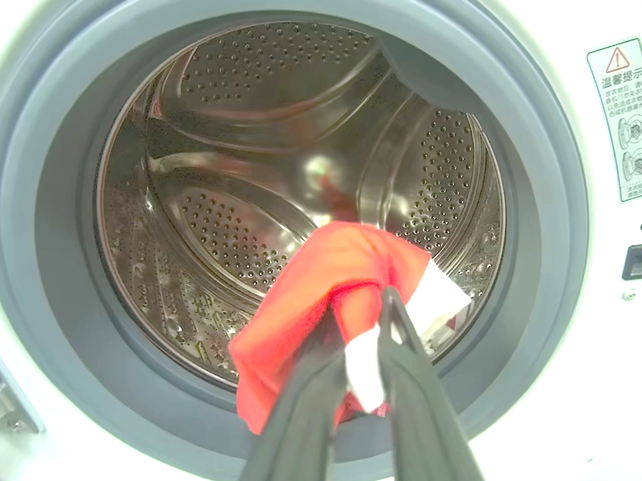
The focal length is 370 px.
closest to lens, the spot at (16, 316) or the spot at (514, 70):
the spot at (514, 70)
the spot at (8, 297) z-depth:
20.9 cm
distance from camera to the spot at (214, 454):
26.7 cm
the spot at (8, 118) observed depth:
17.1 cm
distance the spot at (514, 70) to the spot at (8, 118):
22.8 cm
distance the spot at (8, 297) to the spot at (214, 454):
16.5 cm
